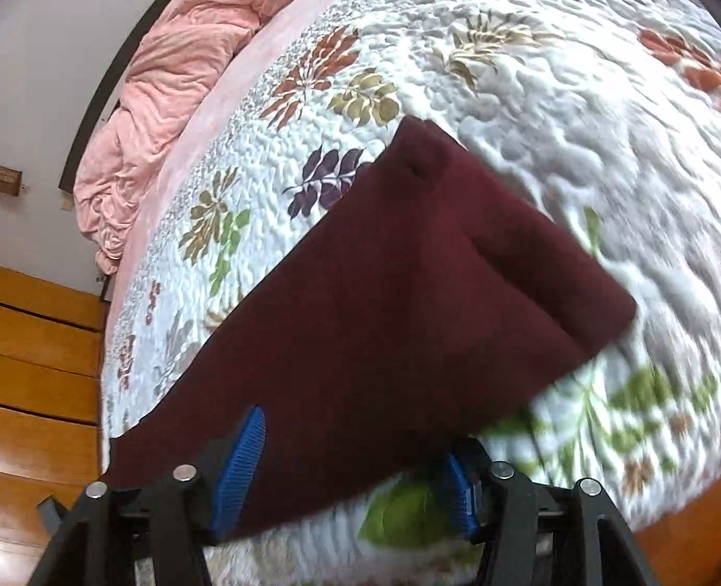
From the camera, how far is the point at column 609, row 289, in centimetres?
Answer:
7.7 centimetres.
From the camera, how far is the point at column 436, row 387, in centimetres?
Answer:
10.4 centimetres.
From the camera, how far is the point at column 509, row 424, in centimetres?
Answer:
8.7 centimetres.
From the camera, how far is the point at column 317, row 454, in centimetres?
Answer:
13.0 centimetres.
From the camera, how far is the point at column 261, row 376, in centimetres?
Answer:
17.7 centimetres.
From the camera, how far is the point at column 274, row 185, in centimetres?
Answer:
26.2 centimetres.
